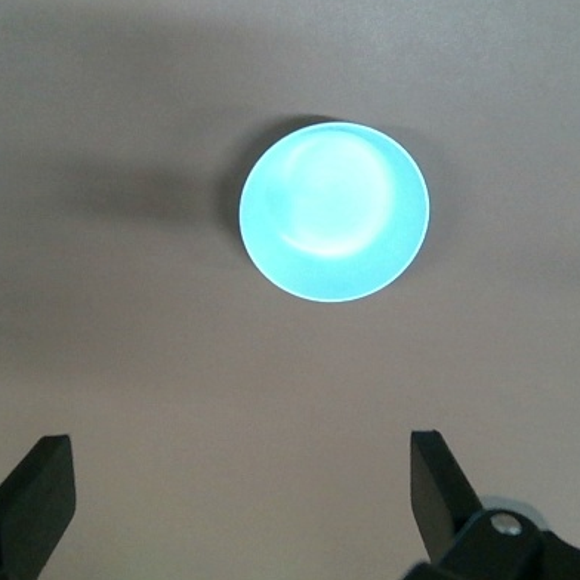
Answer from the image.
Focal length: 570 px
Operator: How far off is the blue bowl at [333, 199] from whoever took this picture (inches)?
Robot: 15.6 in
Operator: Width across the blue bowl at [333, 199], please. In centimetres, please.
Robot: 11.9 cm
